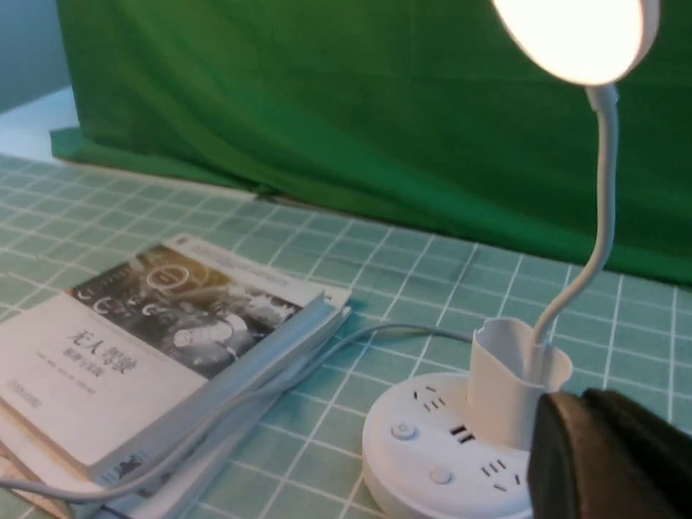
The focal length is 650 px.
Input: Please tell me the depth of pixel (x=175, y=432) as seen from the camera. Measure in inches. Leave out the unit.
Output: 17.7
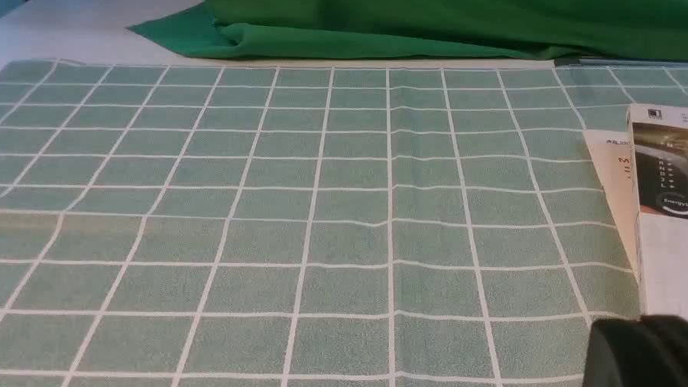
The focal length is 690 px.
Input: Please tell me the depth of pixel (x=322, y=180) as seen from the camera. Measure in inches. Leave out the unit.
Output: 18.3
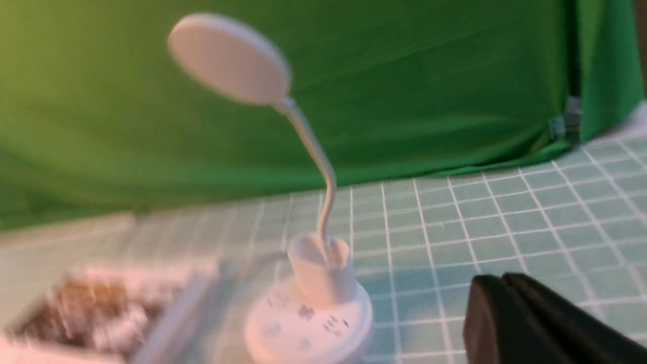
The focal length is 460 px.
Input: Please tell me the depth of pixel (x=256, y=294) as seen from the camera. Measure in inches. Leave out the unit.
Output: 22.3
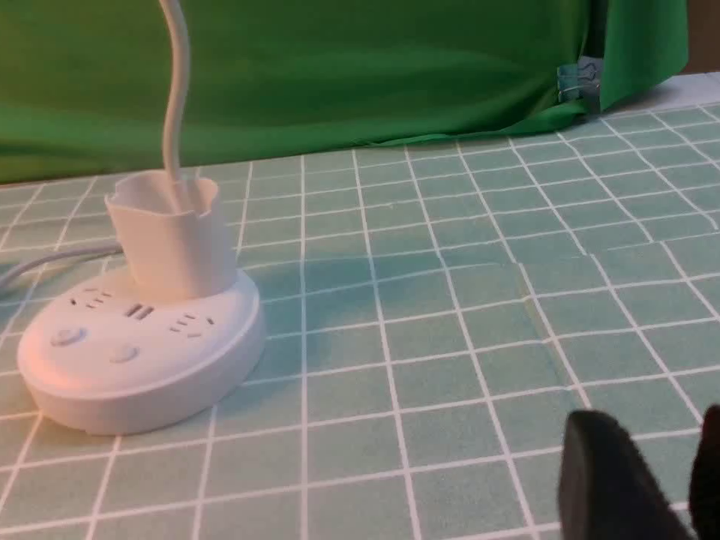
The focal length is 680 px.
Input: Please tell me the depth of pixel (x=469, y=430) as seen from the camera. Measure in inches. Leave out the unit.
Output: 13.1
